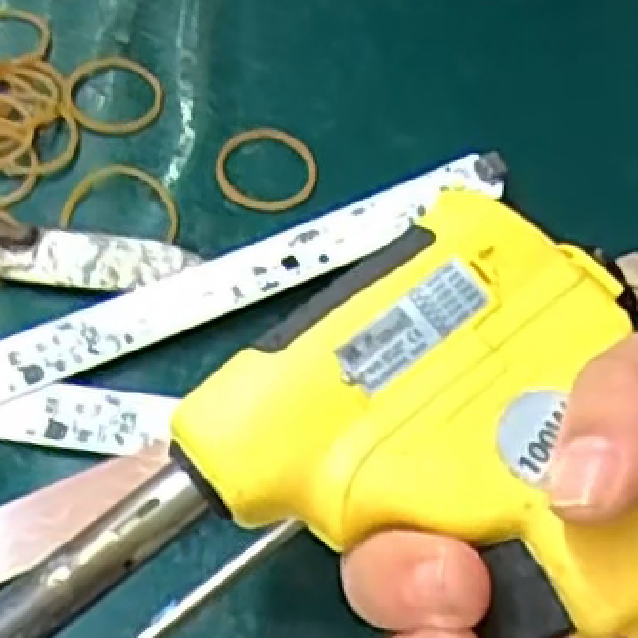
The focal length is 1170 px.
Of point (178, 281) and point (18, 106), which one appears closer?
point (178, 281)

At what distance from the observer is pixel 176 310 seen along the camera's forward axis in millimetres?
316

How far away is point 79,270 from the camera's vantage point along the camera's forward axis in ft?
1.06

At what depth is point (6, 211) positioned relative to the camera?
0.34m

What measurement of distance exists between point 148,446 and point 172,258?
58mm

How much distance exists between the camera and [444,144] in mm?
364

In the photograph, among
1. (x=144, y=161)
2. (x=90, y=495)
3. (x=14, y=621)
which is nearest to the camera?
(x=14, y=621)

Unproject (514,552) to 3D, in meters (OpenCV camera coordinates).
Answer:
(0.037, 0.044, 0.225)

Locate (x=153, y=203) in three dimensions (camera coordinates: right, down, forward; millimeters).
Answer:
(-49, -34, 343)

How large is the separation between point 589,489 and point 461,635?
3.3 centimetres

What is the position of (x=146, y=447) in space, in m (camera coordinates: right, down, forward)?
(-0.043, 0.032, 0.291)

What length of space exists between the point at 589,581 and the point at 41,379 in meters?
0.15

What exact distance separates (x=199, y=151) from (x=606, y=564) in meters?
0.19

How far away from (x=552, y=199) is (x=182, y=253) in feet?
0.39

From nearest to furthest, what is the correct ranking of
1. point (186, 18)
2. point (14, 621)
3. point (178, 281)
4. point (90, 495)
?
point (14, 621), point (90, 495), point (178, 281), point (186, 18)

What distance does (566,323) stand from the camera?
23.3cm

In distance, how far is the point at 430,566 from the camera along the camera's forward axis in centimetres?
20.4

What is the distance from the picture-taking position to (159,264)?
0.32m

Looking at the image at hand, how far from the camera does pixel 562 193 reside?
361 mm

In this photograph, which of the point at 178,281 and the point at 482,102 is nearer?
the point at 178,281

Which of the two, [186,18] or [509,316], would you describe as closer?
[509,316]

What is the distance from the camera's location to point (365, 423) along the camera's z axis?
0.23 m

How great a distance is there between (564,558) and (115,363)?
136 millimetres
